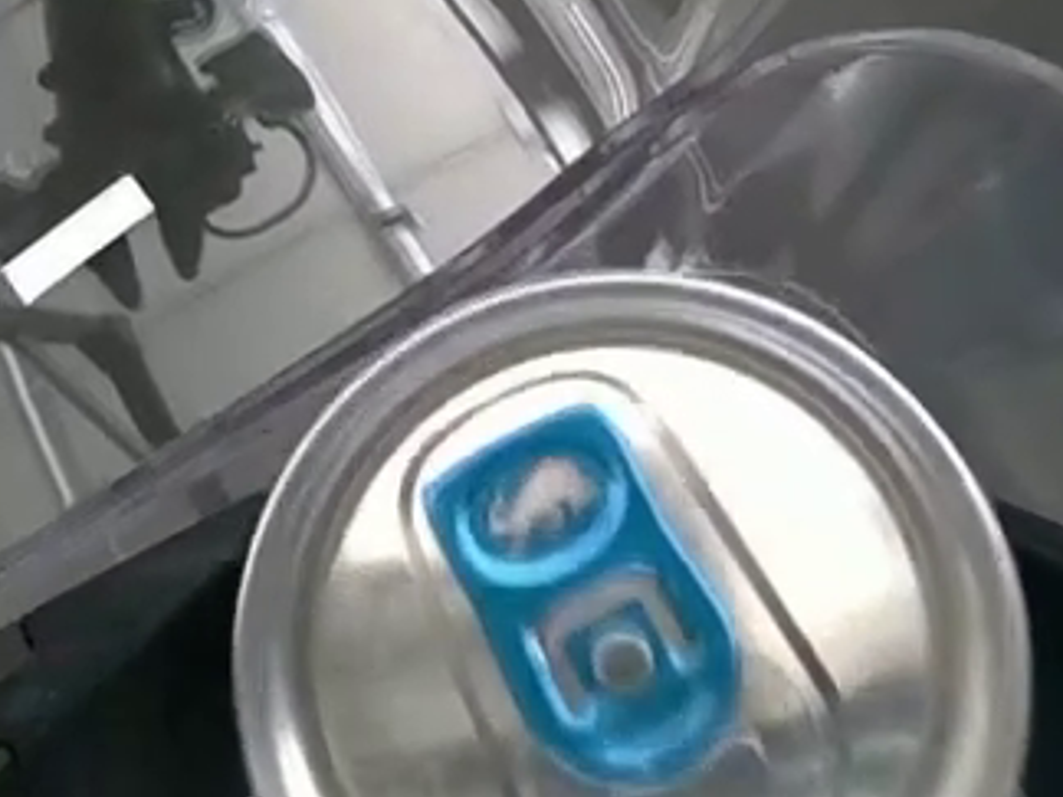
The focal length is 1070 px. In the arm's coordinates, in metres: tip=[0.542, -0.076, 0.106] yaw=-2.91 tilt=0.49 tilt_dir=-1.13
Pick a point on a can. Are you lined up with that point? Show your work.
Can: at (618, 608)
Where the gripper would land: (630, 528)
Gap right in the picture: about -0.001 m
Gap up in the picture: about -0.004 m
Picture right, in the arm's axes = (cos(yaw), sin(yaw)) = (cos(-2.91), sin(-2.91)) = (-0.973, -0.230)
Picture up, in the arm's axes = (-sin(yaw), cos(yaw)) = (0.230, -0.973)
Move = gap right * picture right + gap up * picture up = -0.001 * (-0.973, -0.230) + (-0.004) * (0.230, -0.973) = (0.000, 0.004) m
New position = tip + move = (0.542, -0.076) + (0.000, 0.004) = (0.542, -0.072) m
Length of the move = sqrt(0.000^2 + 0.004^2) = 0.004 m
Lined up (within 0.02 m)? 0.004 < 0.02, so yes
